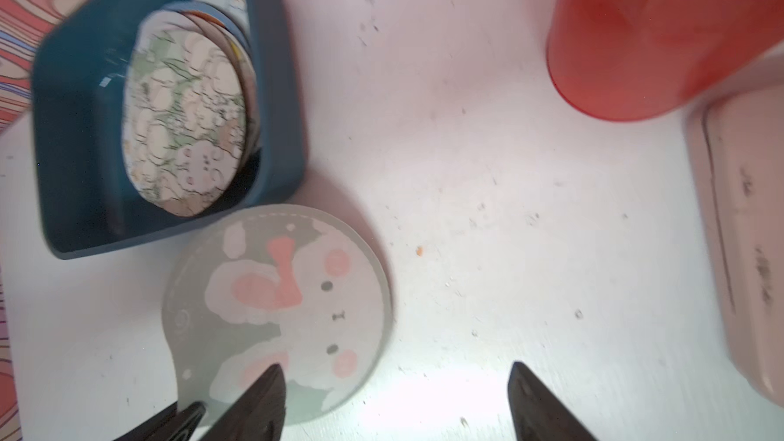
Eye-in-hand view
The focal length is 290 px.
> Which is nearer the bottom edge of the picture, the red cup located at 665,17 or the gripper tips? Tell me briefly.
The gripper tips are closer to the bottom edge than the red cup located at 665,17.
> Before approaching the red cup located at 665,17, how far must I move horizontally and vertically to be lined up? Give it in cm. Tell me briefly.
The offset is 9.5 cm right and 9.9 cm up.
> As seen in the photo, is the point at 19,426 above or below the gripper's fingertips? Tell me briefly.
In the photo, the point at 19,426 is below the gripper's fingertips.
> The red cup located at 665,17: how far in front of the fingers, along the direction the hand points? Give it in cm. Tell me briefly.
Around 6.2 cm to go.
